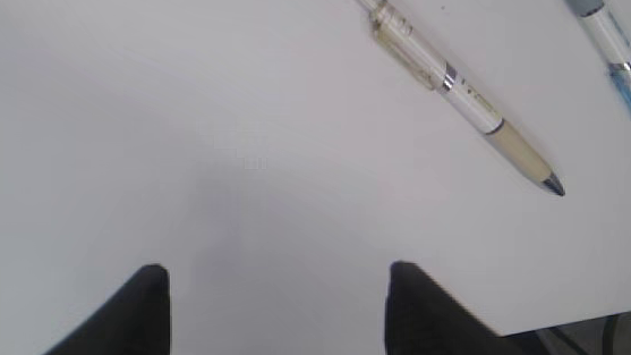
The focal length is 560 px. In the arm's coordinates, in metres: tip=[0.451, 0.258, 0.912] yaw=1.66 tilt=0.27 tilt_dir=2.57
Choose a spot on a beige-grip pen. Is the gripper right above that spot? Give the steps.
Beige-grip pen: at (395, 33)
Going straight down, the gripper lands at: (223, 173)
Gap right in the picture ≈ 0.080 m
Gap up in the picture ≈ 0.066 m
Picture right, in the arm's axes = (cos(yaw), sin(yaw)) = (cos(1.66), sin(1.66)) = (-0.089, 0.996)
Picture up, in the arm's axes = (-sin(yaw), cos(yaw)) = (-0.996, -0.089)
Move = gap right * picture right + gap up * picture up = 0.080 * (-0.089, 0.996) + 0.066 * (-0.996, -0.089) = (-0.073, 0.074) m
Target = tip + move = (0.451, 0.258) + (-0.073, 0.074) = (0.378, 0.332) m
Distance to move = sqrt((-0.073)^2 + 0.074^2) = 0.104 m
Lined up (within 0.02 m)? 0.104 >= 0.02, so no
